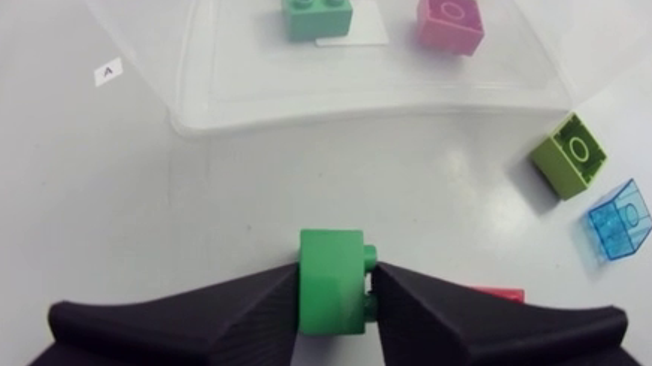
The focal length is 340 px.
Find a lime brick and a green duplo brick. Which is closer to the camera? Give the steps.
Lime brick: pixel (571, 156), depth ≈ 13.6 cm
Green duplo brick: pixel (331, 272), depth ≈ 10.1 cm
Depths: 10.1 < 13.6
Answer: green duplo brick
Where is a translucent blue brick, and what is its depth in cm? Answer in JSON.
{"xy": [621, 217], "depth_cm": 12.6}
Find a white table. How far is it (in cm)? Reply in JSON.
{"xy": [51, 205], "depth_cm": 12.2}
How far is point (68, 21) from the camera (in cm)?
16.9
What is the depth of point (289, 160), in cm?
14.3
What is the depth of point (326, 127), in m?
0.15
